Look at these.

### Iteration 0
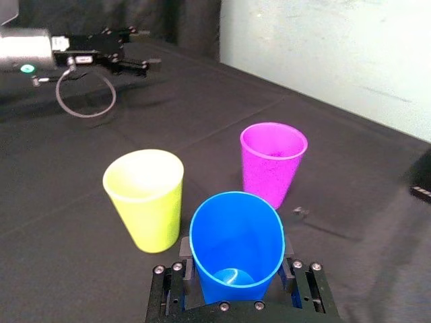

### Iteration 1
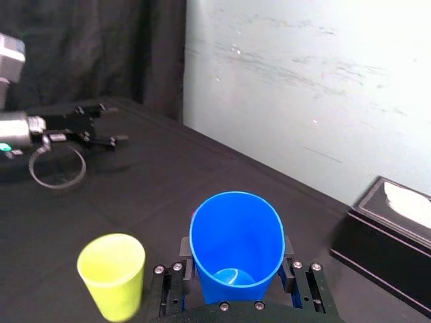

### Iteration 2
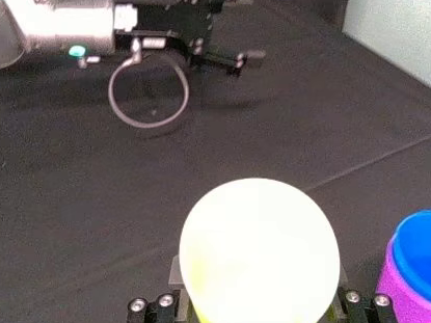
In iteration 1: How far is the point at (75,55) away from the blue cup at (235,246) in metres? 0.831
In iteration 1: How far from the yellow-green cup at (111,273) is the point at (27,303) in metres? 0.102
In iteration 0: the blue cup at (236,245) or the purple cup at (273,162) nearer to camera blue cup
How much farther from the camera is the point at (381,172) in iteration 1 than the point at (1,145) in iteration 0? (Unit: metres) 0.305
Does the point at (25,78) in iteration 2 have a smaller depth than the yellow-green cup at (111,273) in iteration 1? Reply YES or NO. NO.
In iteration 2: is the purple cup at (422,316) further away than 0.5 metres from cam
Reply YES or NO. NO.
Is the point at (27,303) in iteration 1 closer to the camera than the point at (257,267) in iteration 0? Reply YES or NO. NO.
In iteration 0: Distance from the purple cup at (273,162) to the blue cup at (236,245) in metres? 0.083
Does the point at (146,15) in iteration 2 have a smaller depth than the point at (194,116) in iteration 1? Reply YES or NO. YES.
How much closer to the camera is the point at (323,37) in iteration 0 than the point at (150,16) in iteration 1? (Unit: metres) 0.146
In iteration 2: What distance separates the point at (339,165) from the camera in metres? 0.419
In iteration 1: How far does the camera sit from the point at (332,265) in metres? 0.387
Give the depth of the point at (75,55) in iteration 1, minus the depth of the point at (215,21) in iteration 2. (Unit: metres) 0.113
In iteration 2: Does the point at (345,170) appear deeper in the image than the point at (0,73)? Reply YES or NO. NO.
